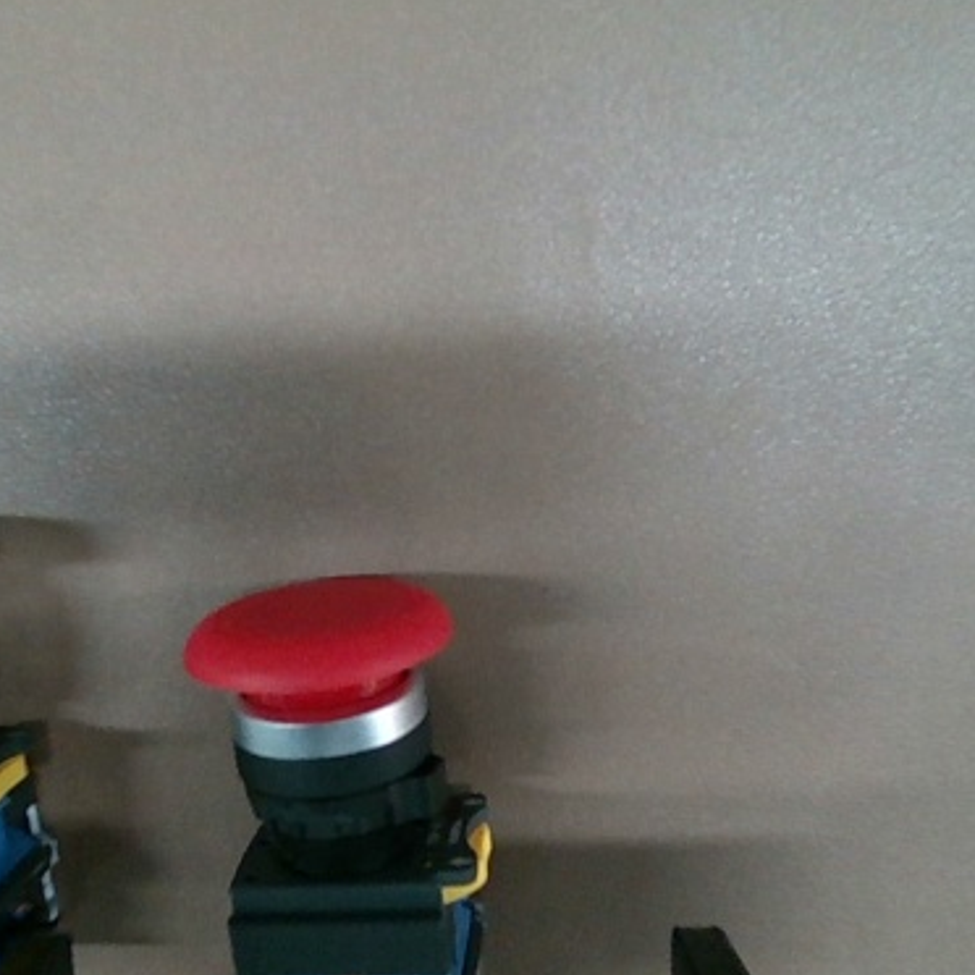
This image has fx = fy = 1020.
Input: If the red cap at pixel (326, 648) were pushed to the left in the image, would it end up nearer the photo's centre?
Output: no
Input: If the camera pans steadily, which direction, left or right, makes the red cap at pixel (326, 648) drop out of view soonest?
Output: right
